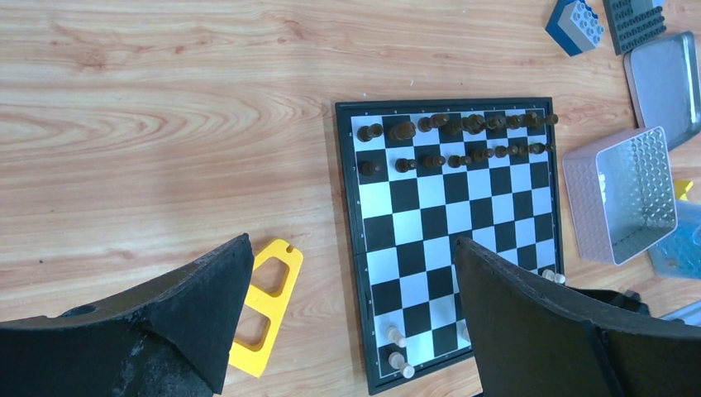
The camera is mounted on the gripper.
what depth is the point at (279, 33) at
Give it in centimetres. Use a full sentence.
The point at (279, 33) has a depth from the camera of 35.9 cm.

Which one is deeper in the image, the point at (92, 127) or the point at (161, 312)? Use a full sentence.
Seen from the camera, of the point at (161, 312) and the point at (92, 127) the further one is the point at (92, 127).

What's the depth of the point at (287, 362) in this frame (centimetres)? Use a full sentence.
From where the picture was taken, the point at (287, 362) is about 37.2 cm away.

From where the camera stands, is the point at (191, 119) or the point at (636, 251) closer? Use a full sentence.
Of the point at (191, 119) and the point at (636, 251), the lower depth value goes to the point at (191, 119).

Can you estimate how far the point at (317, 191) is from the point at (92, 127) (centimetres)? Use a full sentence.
The vector from the point at (92, 127) to the point at (317, 191) has a length of 20.6 cm.

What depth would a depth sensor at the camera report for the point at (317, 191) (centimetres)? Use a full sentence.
Along the camera's viewing axis, the point at (317, 191) is 38.0 cm out.

